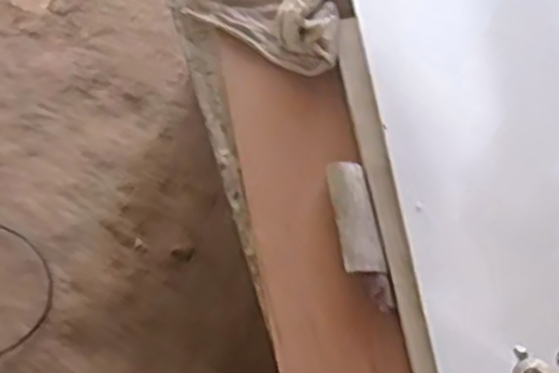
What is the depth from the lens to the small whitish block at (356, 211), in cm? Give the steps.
Opposite edges: (341, 161), (368, 275)
Real size parallel to the image plane ≈ 10.7 cm
Size in the image = √((368 - 341)² + (275 - 161)²) = 117 px
Focal length ≈ 790 px
Depth = focal length × real size / size in the image = 790 × 10.7 / 117 = 72.2 cm
